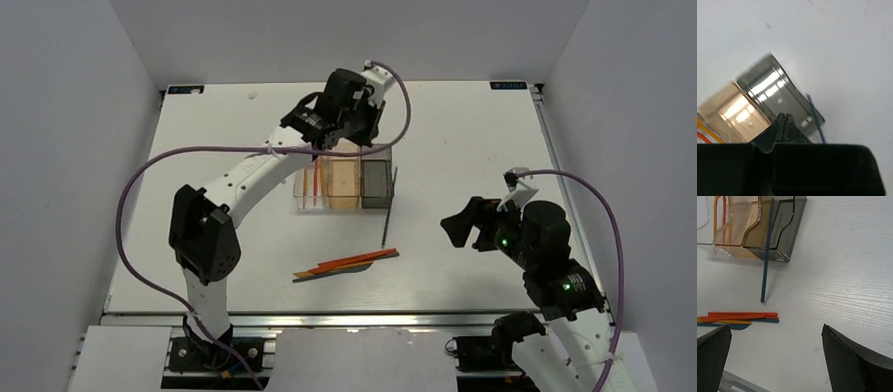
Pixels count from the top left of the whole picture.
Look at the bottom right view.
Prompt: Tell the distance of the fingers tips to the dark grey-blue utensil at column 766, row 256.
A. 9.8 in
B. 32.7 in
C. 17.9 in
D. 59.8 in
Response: A. 9.8 in

